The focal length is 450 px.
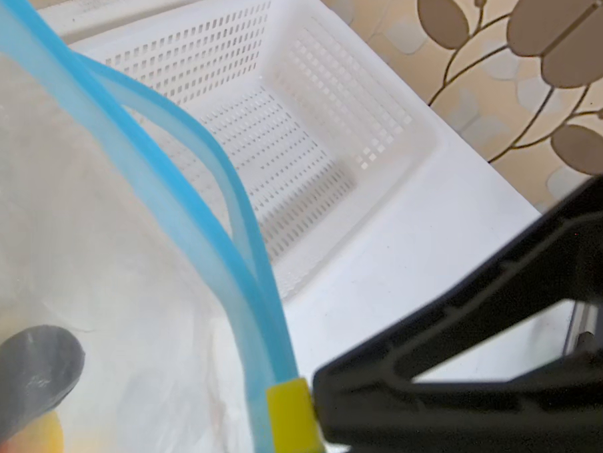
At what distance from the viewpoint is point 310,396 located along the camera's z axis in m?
0.089

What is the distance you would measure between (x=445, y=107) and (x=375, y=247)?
386 millimetres

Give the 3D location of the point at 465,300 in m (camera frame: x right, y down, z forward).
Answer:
(0.033, 0.015, 0.099)

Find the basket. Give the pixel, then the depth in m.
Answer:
[381,76], 0.533 m

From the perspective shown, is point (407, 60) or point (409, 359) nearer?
point (409, 359)

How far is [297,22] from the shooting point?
54.8cm

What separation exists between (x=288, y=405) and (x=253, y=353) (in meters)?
0.016

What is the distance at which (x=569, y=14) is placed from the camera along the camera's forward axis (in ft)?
2.271

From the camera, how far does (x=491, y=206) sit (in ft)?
2.305

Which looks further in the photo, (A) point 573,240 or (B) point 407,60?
(B) point 407,60

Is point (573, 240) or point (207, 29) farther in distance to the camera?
point (207, 29)

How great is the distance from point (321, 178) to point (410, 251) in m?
0.134

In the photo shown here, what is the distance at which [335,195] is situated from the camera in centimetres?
54.6

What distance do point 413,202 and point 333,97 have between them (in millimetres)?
166

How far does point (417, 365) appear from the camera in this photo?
0.091 m

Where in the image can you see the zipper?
[111,76]

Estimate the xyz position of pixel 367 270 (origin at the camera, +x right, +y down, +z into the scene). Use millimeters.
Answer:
(68, 47, 517)

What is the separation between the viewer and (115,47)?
0.353 metres

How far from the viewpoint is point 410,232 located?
0.586 meters
